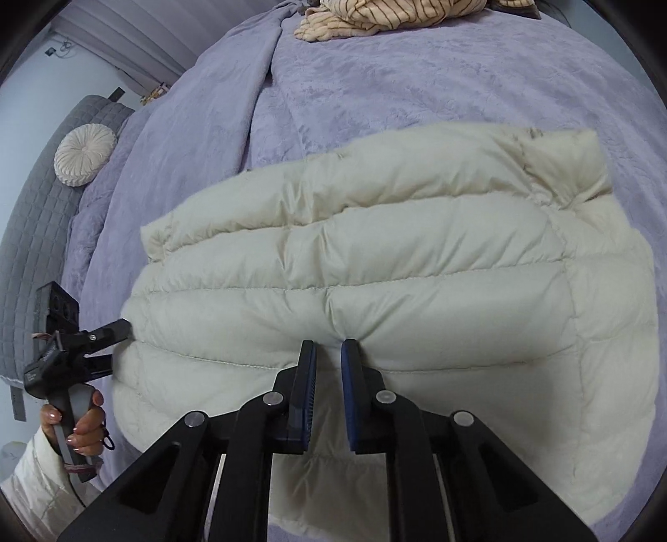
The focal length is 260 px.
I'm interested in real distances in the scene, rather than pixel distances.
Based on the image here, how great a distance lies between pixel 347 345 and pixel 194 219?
0.151 m

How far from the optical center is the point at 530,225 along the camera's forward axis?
0.086 meters

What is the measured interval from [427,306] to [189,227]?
0.177 m

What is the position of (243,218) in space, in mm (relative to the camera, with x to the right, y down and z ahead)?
(-54, -41, 154)

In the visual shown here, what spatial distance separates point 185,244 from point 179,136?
14.27 inches

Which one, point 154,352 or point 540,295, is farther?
point 154,352

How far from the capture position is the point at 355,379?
8.6 centimetres

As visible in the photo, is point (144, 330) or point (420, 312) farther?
point (144, 330)

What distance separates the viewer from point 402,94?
0.199 meters

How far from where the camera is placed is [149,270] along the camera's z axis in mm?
203

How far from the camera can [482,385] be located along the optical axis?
0.088m

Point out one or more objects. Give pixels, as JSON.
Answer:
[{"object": "grey headboard", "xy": [36, 234]}]

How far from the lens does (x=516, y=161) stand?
10.2cm

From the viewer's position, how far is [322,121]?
0.759ft

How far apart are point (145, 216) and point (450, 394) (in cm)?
45.5

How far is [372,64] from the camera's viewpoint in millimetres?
231

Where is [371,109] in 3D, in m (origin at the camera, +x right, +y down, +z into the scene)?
(0.044, -0.172, 0.209)

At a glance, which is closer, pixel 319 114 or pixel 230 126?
pixel 319 114
